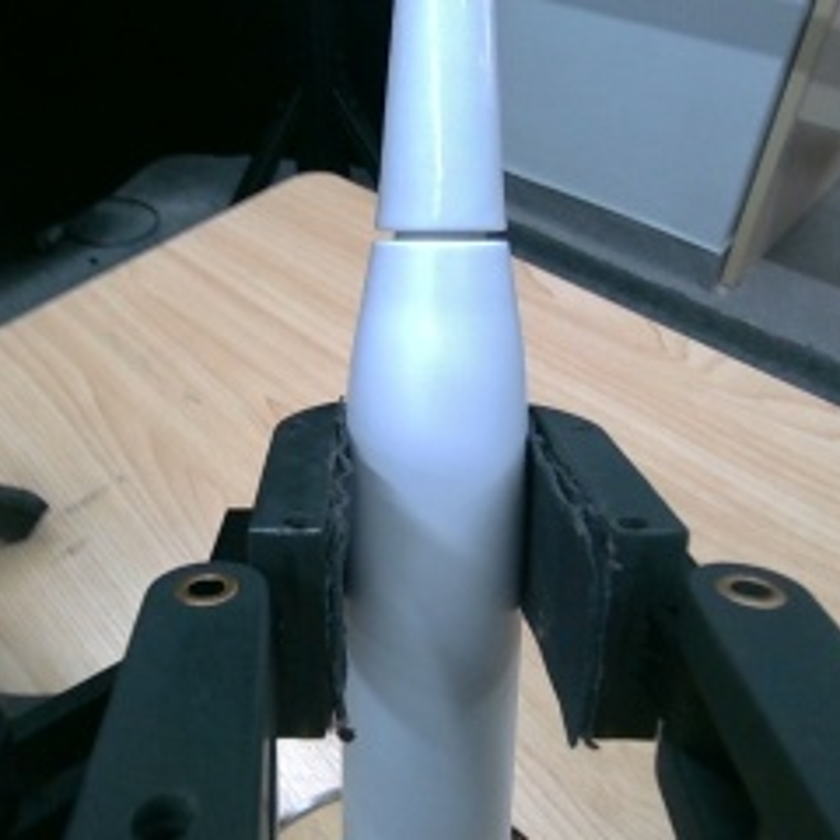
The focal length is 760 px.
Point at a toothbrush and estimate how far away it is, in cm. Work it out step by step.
Location: (435, 526)
Endpoints: (347, 418), (526, 421)
Span in the image = sqrt((526 - 347)^2 + (421 - 418)^2) = 179 px
Actual span: about 2.2 cm
Distance = focal length * actual span / span in the image = 760 * 2.2 / 179 = 9.3 cm
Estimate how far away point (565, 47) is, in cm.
127.1
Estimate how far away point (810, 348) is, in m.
1.21
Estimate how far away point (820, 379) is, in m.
1.18
